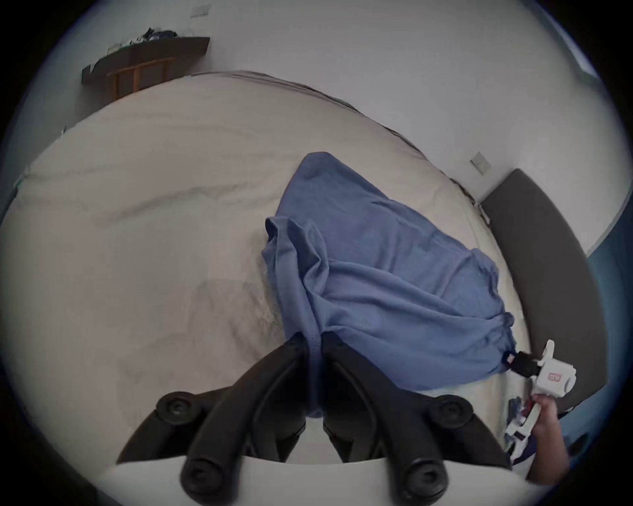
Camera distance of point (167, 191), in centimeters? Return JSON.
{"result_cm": 18}
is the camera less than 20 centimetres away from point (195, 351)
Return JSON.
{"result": true}
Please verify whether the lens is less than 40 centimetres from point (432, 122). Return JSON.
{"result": false}
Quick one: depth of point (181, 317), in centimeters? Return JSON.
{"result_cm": 12}
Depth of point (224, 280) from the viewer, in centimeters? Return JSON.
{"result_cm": 16}
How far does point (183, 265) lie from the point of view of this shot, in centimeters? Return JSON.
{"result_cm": 15}
